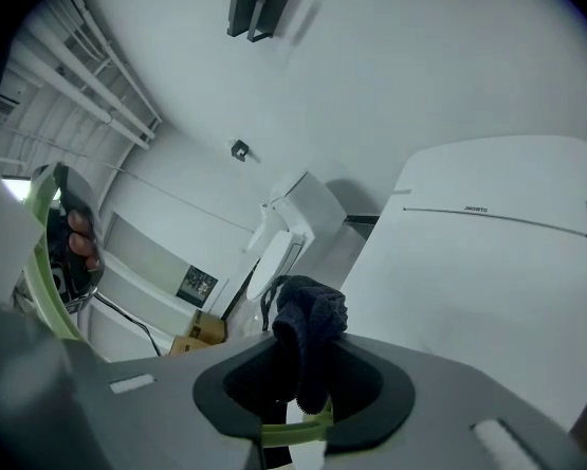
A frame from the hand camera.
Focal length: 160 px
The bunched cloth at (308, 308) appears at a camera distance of 9 centimetres.
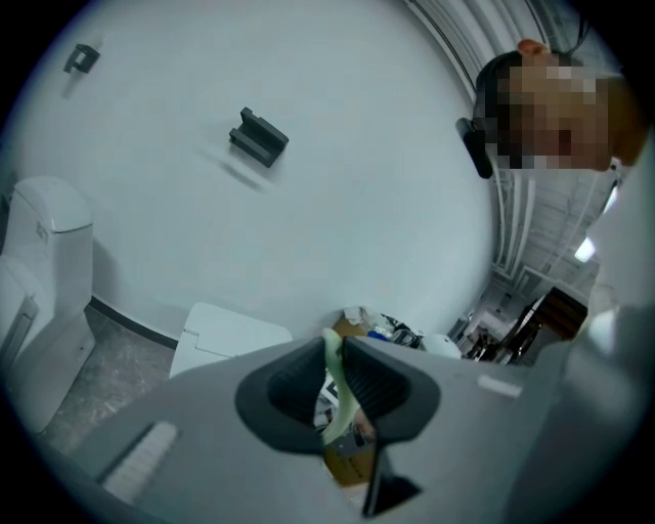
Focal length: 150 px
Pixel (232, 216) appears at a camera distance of 48 centimetres.
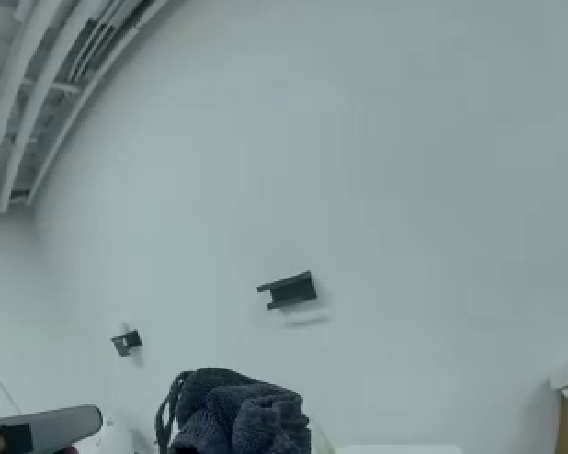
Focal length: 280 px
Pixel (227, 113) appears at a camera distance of 109 centimetres.
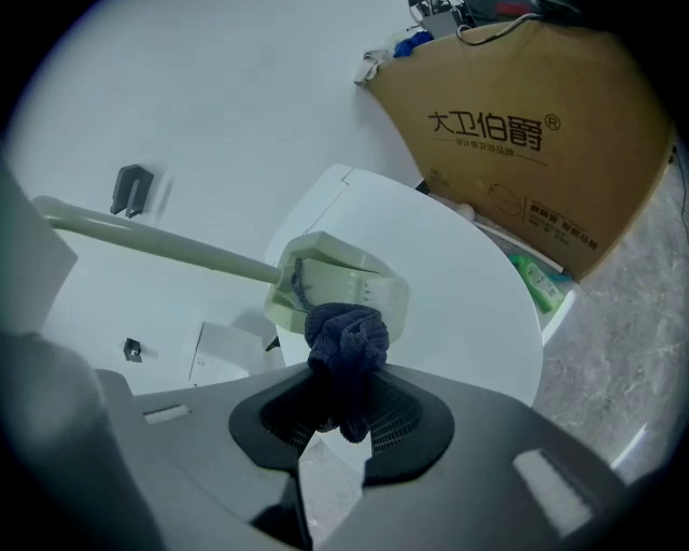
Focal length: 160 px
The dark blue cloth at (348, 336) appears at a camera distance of 9 centimetres.
